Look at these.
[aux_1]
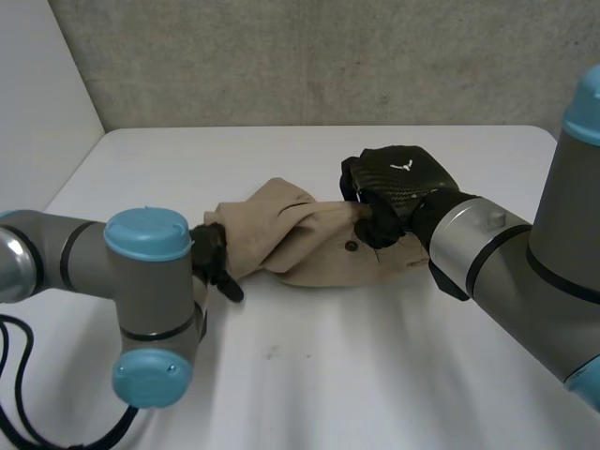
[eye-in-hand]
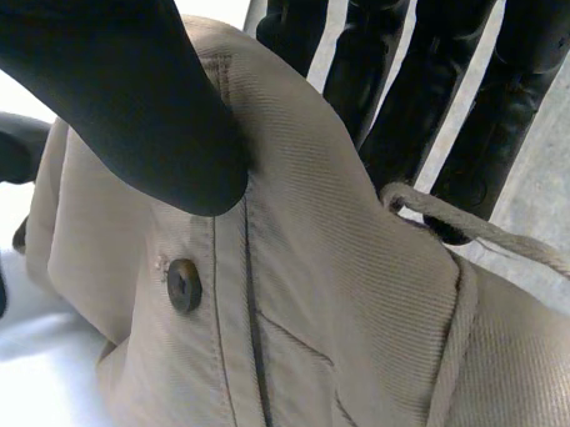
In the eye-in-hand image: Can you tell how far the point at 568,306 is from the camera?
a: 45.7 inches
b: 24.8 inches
b
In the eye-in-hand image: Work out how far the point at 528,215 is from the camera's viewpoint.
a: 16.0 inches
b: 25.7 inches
b
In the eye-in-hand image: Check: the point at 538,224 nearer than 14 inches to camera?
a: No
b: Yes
a
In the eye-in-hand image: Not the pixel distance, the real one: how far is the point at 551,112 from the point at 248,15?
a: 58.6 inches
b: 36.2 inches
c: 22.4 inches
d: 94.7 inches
c
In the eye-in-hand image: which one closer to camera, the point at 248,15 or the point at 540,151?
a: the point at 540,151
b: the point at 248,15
a
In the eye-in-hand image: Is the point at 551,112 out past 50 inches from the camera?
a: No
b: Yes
a
